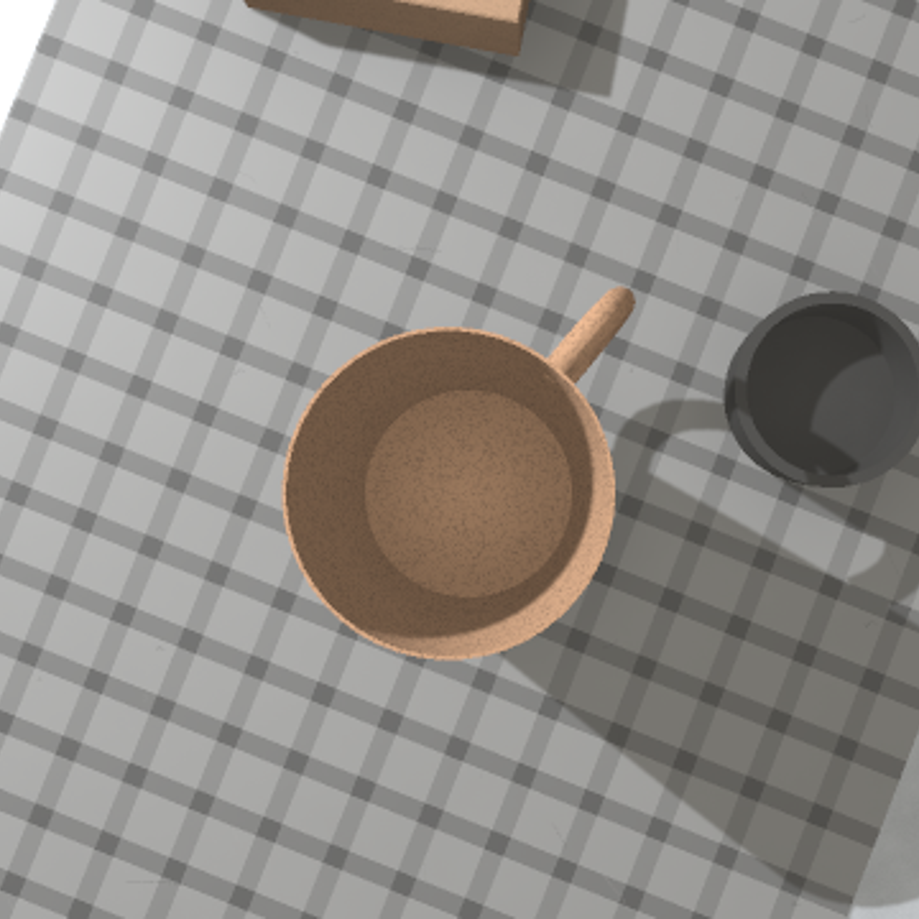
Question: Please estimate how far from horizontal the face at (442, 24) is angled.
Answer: Approximately 90°

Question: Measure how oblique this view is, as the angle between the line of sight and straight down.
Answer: Approximately 4°

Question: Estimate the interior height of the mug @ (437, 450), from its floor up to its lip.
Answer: Approximately 0.128 m

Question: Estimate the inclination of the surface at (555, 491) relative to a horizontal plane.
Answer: Approximately 0°

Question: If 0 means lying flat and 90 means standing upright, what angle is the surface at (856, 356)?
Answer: Approximately 0°

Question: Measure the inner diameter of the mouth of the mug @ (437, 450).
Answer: Approximately 0.095 m

